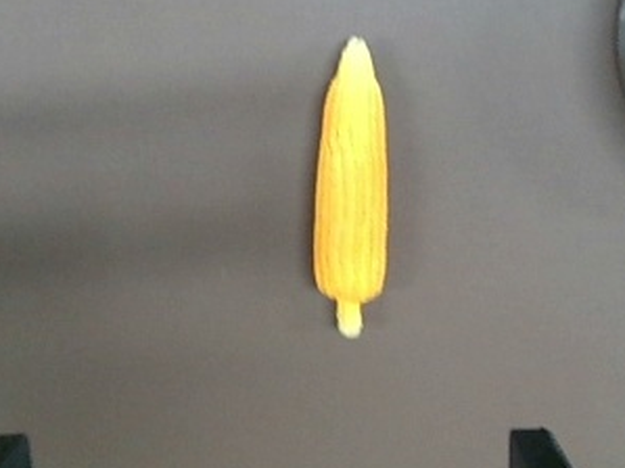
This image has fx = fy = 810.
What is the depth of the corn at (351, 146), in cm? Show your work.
True size ≈ 21.1 cm
Endpoints: (351, 38), (351, 337)
Size in the image = 337 − 38 = 299 px
Depth = focal length × true size ÷ size in the image = 810 × 21.1 ÷ 299 = 57.2 cm
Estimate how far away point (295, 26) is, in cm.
55.7
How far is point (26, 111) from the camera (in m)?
0.572
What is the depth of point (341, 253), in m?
0.547
